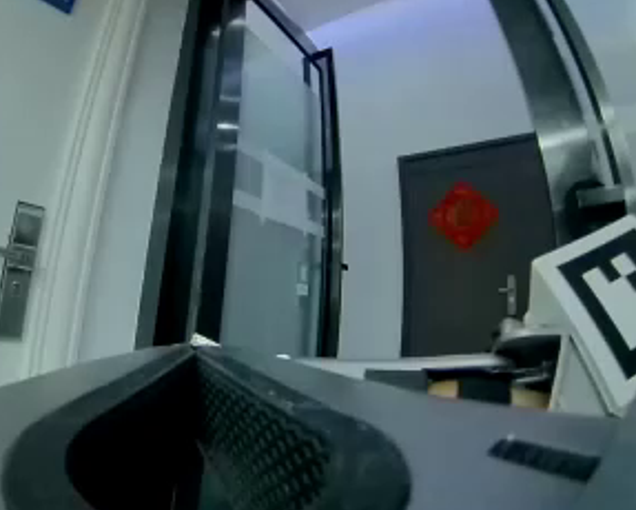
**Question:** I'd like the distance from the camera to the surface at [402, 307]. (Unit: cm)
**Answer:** The estimated depth of the surface at [402, 307] from the camera is 414.8 centimeters.

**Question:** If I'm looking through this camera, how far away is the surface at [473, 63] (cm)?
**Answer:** Measured from the camera, the surface at [473, 63] is 404.9 centimeters away.

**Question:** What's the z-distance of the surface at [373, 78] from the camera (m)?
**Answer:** From where the picture was taken, the surface at [373, 78] is about 4.402 meters away.

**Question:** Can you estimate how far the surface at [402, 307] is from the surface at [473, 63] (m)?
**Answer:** In the real scene, the surface at [473, 63] and the surface at [402, 307] are separated by 3.137 meters, point to point.

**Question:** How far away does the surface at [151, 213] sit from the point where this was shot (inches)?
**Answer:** From where the picture was taken, the surface at [151, 213] is about 35.8 inches away.

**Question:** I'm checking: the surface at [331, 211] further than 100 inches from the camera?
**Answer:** no

